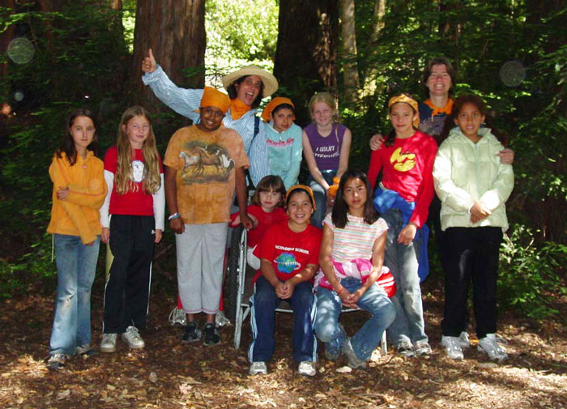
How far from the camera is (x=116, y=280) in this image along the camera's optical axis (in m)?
5.34

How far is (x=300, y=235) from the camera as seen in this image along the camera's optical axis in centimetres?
539

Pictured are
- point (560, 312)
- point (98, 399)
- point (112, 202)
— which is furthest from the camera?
point (560, 312)

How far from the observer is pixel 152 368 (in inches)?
200

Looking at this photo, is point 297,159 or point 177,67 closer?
point 297,159

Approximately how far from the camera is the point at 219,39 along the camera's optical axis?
62.4 feet

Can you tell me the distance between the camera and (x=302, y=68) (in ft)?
27.2

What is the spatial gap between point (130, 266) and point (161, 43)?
2.70 meters

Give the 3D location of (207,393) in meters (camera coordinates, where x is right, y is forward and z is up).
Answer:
(-0.54, 4.66, -1.34)

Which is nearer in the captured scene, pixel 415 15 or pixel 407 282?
pixel 407 282

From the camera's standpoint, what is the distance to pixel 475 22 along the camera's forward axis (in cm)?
738

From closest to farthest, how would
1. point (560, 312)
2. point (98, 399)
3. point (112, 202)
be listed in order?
1. point (98, 399)
2. point (112, 202)
3. point (560, 312)

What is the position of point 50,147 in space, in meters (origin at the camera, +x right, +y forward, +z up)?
(-2.56, 7.25, 0.62)

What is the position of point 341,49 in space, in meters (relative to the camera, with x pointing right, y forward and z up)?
(1.18, 13.48, 3.16)

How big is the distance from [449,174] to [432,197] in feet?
0.77

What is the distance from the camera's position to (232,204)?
5770 mm

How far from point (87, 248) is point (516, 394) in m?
3.36

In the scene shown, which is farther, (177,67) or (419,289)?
(177,67)

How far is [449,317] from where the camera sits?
18.0ft

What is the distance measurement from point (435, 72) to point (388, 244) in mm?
1539

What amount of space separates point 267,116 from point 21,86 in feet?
15.2

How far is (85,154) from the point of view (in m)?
5.18

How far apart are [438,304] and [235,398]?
3121 millimetres
